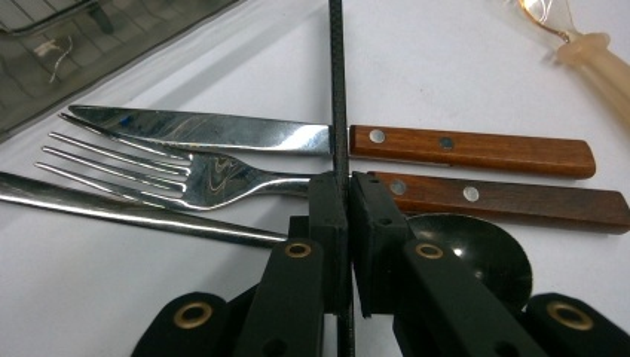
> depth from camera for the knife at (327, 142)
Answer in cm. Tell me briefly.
I'd say 12.7 centimeters.
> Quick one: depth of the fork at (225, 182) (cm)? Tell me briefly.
The depth is 11.7 centimeters.
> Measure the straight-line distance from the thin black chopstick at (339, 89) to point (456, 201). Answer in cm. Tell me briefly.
About 5.8 centimeters, straight-line.
